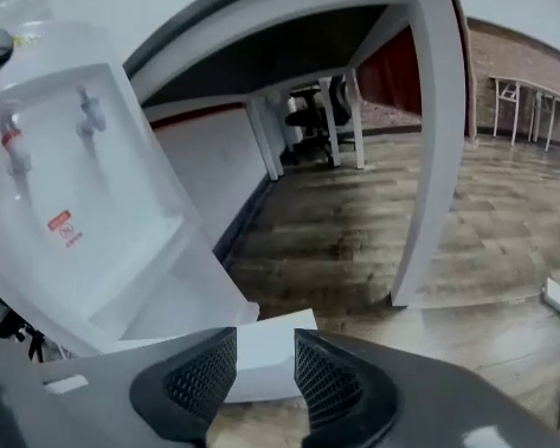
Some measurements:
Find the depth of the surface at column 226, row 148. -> 91.1cm
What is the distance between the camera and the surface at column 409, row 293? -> 44.5cm
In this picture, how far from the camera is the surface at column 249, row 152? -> 114.4cm
